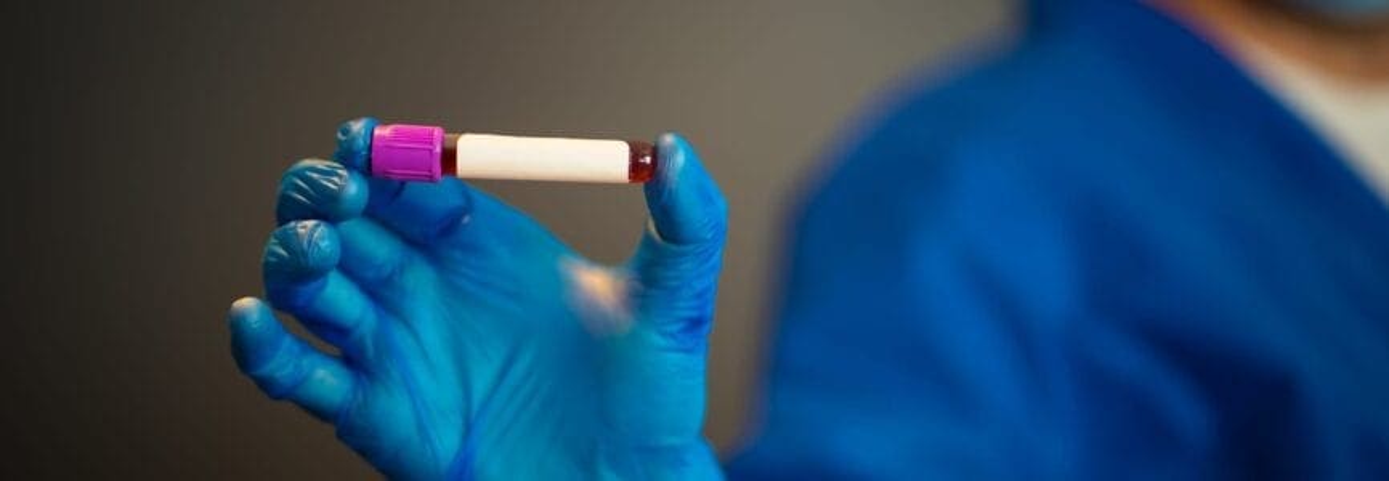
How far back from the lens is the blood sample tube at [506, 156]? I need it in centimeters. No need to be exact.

about 32 cm

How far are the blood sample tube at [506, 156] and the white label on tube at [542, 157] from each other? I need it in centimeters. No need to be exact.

about 1 cm

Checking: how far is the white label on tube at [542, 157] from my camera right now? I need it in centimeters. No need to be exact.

about 32 cm

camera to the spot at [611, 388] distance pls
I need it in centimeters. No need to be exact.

about 37 cm

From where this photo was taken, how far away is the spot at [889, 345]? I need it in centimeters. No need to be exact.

about 34 cm

